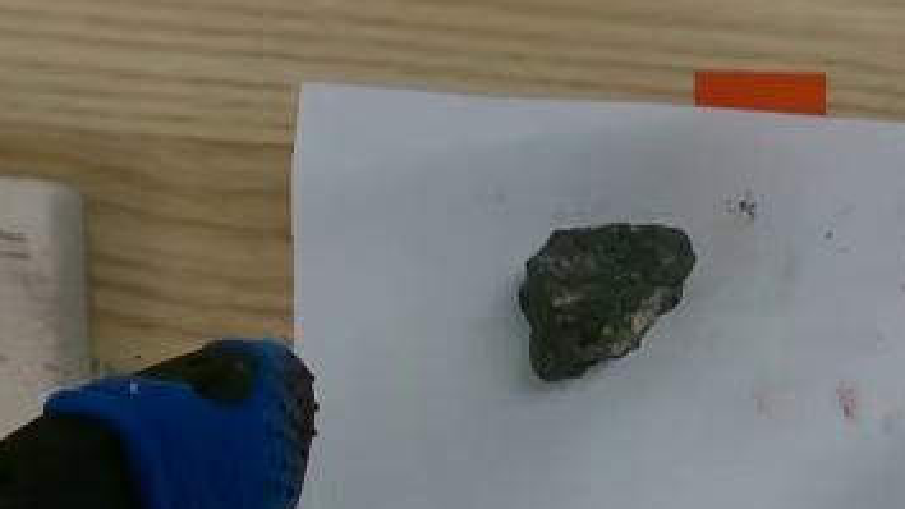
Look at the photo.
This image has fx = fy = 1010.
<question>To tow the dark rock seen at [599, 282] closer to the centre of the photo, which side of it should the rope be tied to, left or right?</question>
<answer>left</answer>
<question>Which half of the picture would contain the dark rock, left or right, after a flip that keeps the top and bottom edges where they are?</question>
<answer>left</answer>
